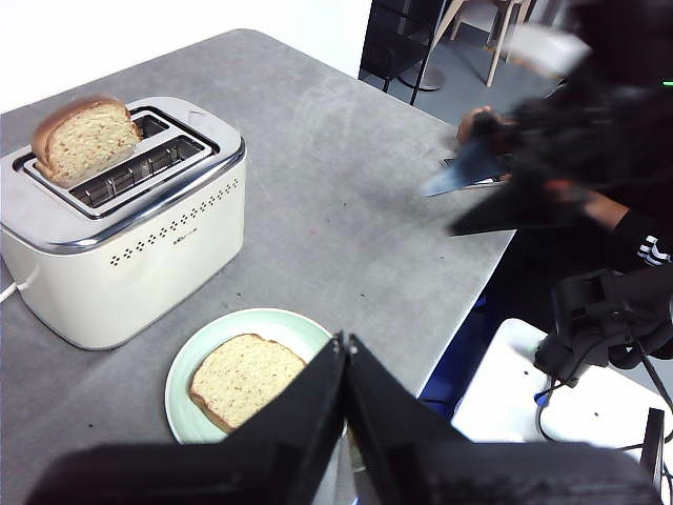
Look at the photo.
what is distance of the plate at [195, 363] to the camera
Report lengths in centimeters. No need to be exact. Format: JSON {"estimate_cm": 54}
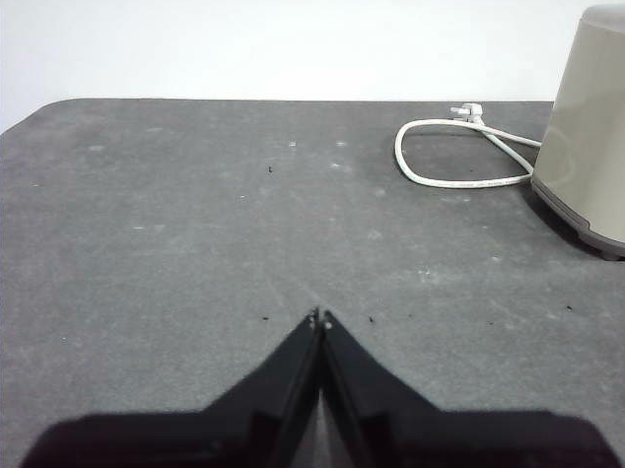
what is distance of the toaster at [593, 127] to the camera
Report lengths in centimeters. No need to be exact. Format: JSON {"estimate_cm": 35}
